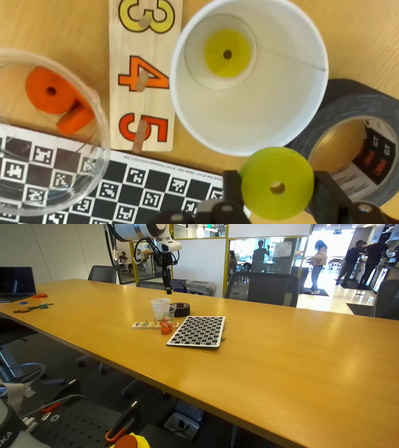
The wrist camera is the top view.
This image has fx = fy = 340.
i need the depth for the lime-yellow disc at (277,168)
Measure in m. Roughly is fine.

0.16 m

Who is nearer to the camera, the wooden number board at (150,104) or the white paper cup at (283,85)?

The white paper cup

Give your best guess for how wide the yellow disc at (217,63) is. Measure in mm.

38 mm

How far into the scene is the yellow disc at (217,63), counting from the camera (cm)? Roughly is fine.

28 cm

